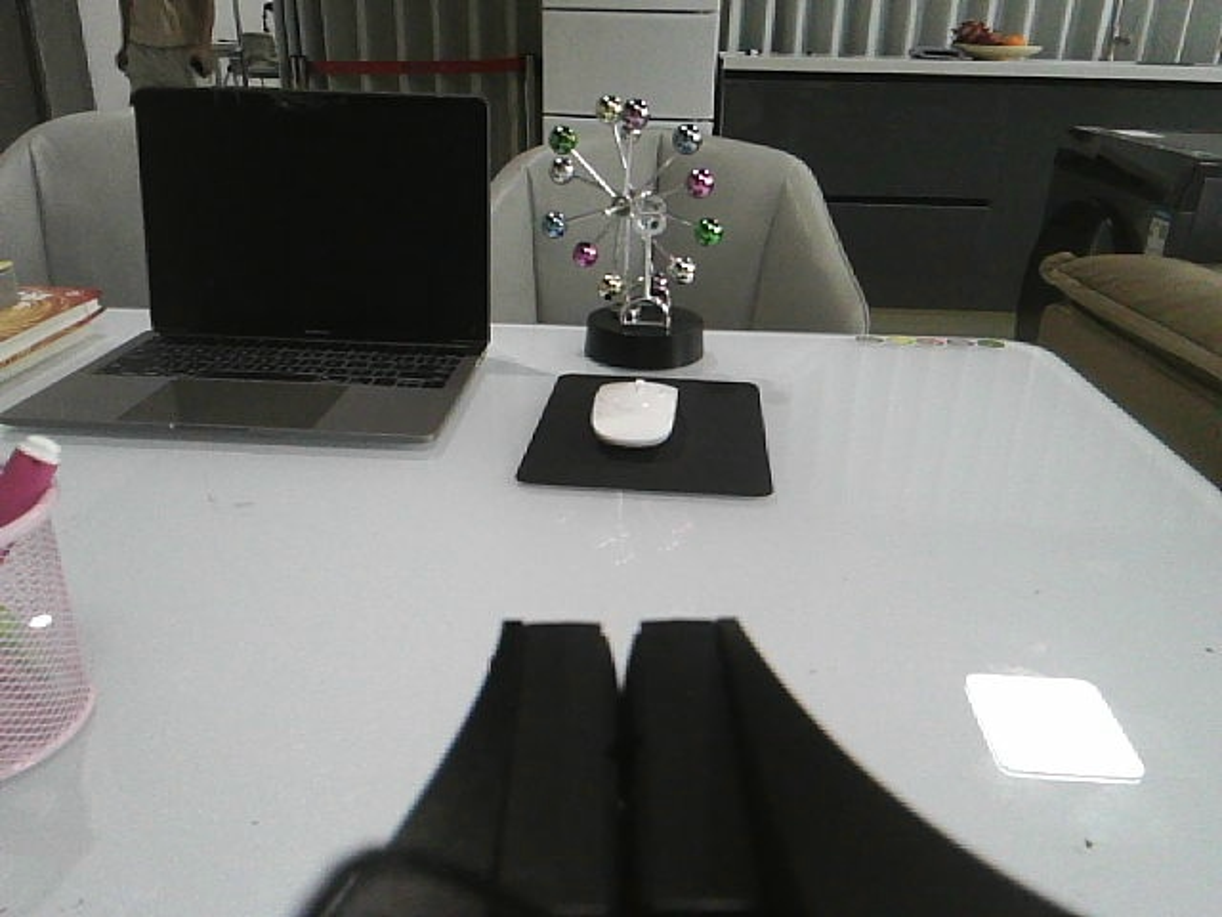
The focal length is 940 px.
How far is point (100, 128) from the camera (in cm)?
117.4
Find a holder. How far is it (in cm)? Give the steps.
Location: (44, 679)
Edges: (47, 490), (47, 755)
Size in the image = 755 − 490 = 265 px
Physical size ≈ 10.4 cm
Depth = focal length × physical size / size in the image = 940 × 10.4 / 265 = 36.9 cm
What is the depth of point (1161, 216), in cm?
164.4
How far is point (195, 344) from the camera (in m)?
0.80
